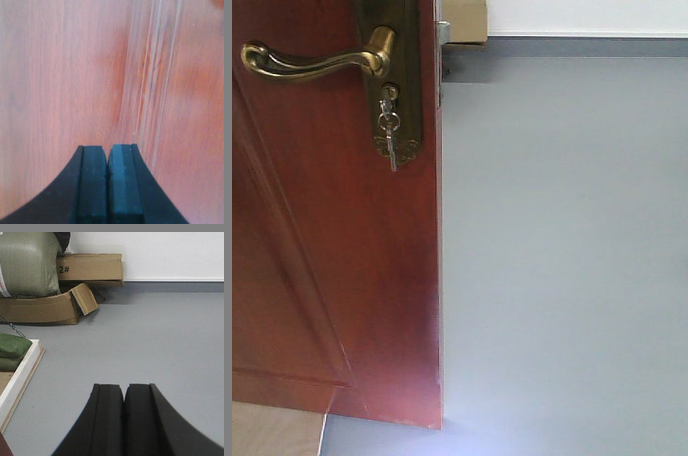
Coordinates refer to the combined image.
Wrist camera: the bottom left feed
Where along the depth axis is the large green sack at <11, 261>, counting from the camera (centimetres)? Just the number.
159.7
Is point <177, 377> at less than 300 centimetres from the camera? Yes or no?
yes
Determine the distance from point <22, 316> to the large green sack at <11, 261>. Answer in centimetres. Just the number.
39.0
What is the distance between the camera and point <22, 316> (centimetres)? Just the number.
181.2
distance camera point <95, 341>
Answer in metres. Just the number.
1.678
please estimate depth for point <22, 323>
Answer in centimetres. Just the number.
190.5
